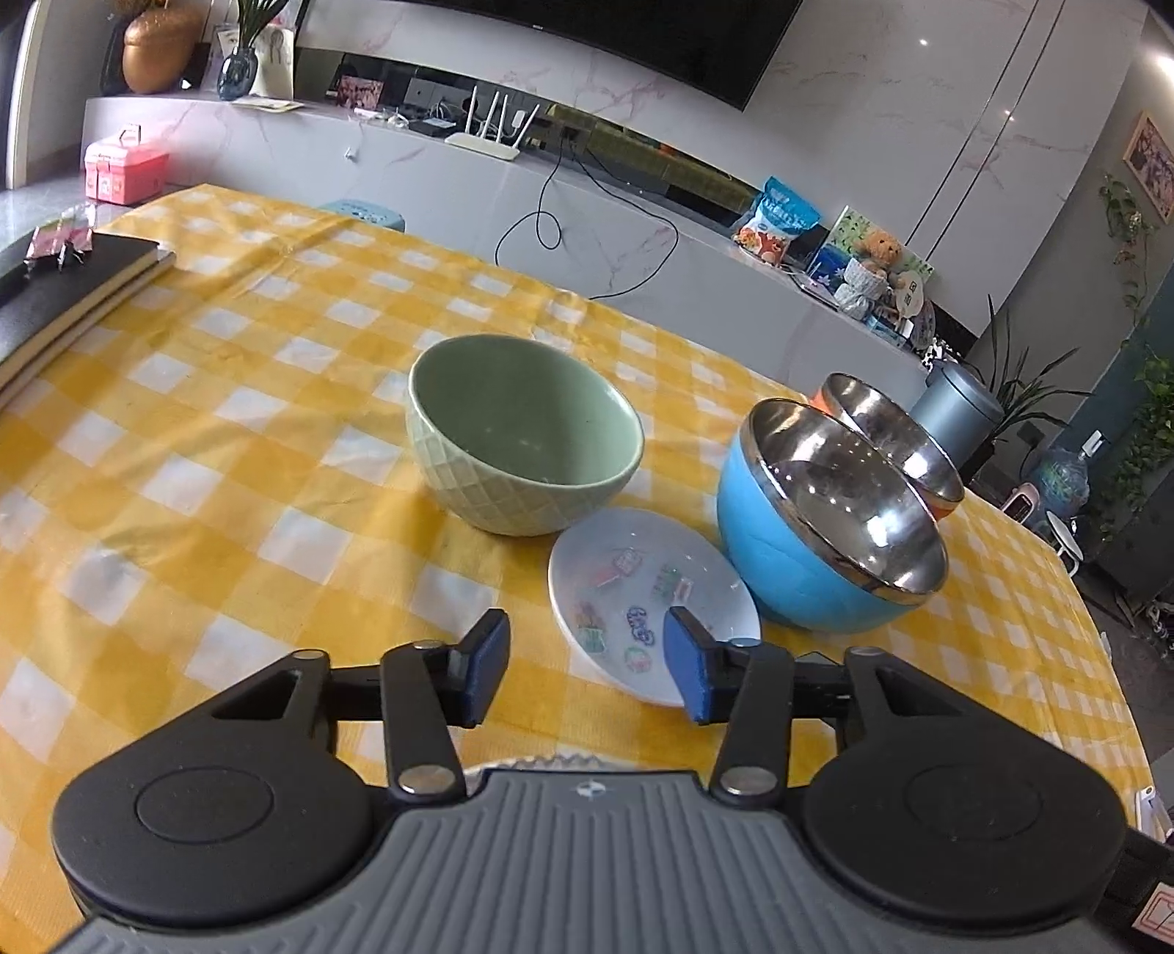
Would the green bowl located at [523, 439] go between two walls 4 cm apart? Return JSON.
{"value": false}
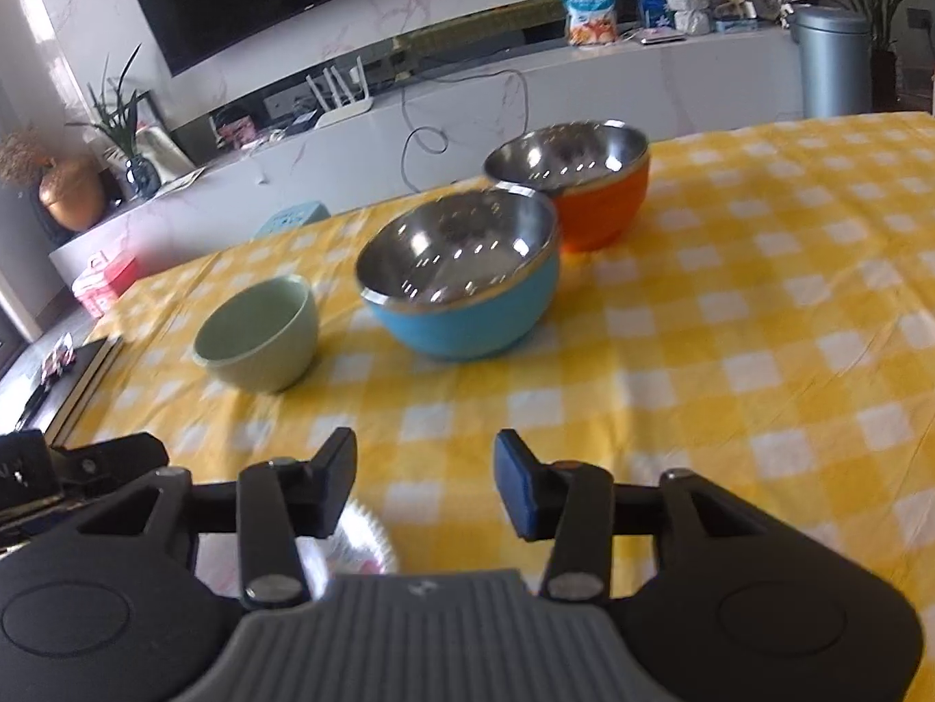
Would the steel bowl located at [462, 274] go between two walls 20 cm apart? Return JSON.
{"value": true}
